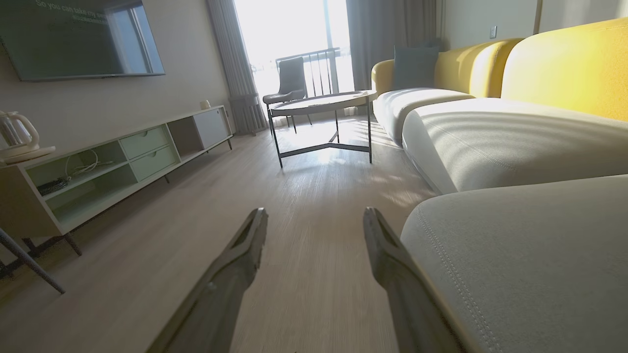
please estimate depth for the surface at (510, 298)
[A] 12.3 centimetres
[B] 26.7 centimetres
B
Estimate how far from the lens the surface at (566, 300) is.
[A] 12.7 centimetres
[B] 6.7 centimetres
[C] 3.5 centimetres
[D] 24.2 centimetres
D
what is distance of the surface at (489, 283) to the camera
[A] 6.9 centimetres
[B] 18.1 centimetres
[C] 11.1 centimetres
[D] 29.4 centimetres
D
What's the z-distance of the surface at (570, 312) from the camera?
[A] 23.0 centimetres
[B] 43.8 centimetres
A
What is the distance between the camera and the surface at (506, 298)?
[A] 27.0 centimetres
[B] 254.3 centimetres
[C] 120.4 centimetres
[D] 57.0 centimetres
A
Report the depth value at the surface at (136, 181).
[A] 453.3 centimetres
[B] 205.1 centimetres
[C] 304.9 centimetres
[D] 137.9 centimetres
D
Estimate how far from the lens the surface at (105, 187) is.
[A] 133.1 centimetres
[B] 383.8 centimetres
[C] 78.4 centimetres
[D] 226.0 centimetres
A
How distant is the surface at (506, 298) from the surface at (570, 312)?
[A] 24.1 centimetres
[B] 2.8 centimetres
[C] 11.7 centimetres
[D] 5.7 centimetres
D
